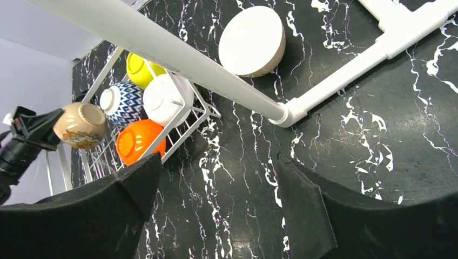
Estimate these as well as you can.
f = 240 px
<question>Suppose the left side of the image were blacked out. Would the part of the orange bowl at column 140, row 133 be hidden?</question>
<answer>yes</answer>
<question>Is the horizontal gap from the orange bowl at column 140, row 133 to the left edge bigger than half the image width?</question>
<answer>no</answer>
